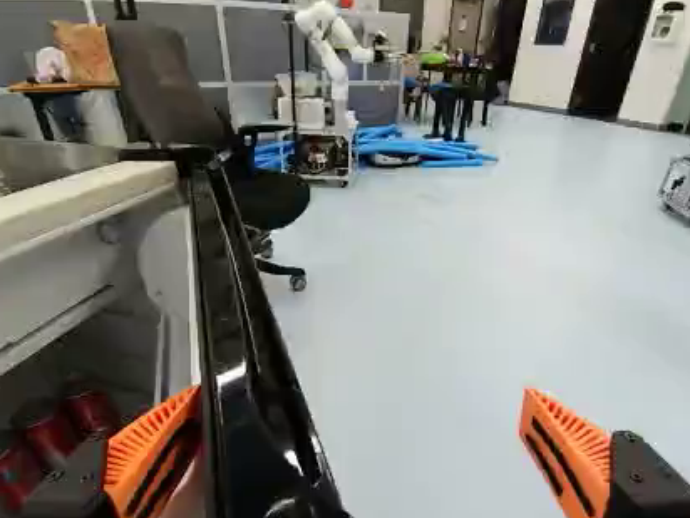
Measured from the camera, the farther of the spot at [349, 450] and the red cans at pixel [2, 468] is the spot at [349, 450].
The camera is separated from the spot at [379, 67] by 387 centimetres.
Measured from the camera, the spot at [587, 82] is 652 centimetres away.
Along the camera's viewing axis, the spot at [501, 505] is 87 centimetres out.
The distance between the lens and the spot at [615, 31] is 607 centimetres.
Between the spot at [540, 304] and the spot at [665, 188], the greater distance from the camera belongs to the spot at [665, 188].
